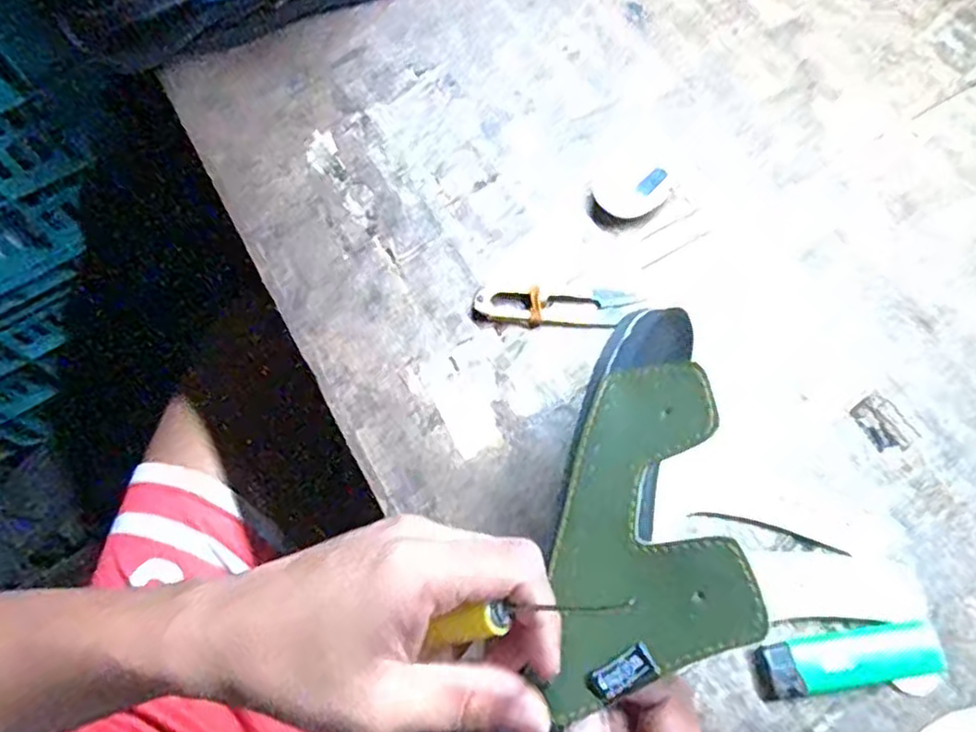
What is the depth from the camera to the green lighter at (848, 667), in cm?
33.6
